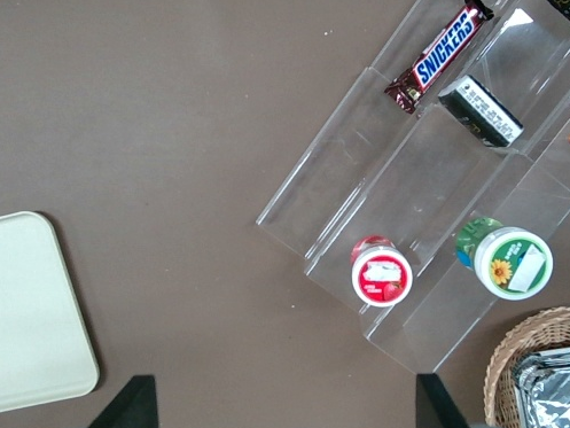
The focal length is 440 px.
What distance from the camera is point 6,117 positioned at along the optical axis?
1.969 ft

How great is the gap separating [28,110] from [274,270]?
1.248 feet

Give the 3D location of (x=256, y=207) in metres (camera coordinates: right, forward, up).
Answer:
(-0.036, 0.579, 0.009)

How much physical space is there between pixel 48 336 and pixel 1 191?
208 mm

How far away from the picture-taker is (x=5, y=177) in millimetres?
611

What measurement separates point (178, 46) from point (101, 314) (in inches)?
14.67

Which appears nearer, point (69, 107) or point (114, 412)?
point (114, 412)

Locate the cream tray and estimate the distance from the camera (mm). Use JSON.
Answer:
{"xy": [7, 317], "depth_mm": 636}

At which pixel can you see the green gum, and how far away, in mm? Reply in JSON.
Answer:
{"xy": [506, 259], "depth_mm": 322}

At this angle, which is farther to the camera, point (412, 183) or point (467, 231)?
point (412, 183)

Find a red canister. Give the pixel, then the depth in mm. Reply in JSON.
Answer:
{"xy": [381, 272], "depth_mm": 397}

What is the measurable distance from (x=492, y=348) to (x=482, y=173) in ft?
0.77

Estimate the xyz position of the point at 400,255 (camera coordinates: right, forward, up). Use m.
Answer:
(0.105, 0.393, -0.037)

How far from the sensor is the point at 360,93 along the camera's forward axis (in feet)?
1.79

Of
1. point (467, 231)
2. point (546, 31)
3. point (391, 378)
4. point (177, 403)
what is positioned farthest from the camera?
point (177, 403)

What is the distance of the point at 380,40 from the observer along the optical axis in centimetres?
53.4

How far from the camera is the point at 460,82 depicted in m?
0.40

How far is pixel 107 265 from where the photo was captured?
2.008ft

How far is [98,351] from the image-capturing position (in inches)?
24.81

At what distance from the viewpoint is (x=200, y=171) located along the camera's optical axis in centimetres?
58.1
